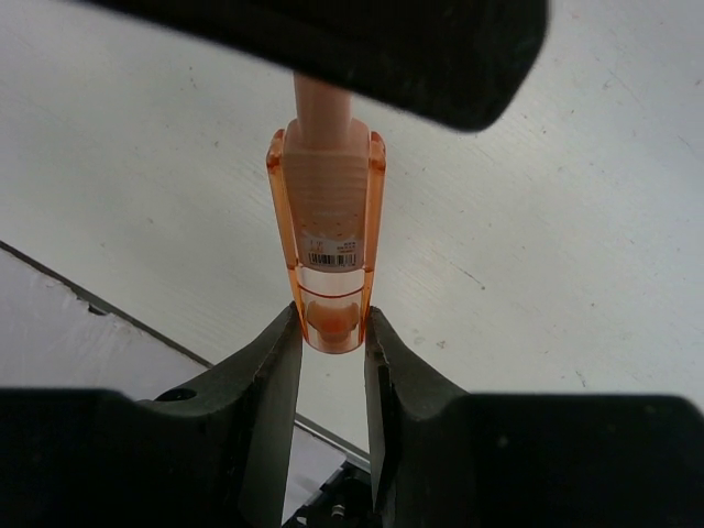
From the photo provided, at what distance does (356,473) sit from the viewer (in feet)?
1.097

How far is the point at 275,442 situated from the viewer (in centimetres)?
9.5

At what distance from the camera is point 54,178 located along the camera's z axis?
0.259m

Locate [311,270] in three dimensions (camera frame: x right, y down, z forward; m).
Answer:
(-0.011, 0.000, 0.122)

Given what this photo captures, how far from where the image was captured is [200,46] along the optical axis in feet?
0.756

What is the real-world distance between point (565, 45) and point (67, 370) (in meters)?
0.381

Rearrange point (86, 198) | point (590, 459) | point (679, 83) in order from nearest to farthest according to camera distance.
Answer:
point (590, 459) → point (679, 83) → point (86, 198)

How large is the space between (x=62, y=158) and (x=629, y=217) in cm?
34.2

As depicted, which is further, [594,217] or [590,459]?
[594,217]

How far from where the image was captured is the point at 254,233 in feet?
0.878

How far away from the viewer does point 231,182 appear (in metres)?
0.256

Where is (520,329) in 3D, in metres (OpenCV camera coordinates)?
(0.112, 0.039, 0.286)

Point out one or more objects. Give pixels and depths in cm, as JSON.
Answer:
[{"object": "orange marker", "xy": [326, 235], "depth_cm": 11.6}]

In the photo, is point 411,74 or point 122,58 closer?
point 411,74

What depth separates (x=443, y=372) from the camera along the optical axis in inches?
11.80

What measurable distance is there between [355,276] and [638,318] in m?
0.244

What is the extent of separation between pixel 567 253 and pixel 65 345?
34.3cm

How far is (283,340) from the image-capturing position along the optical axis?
109 mm
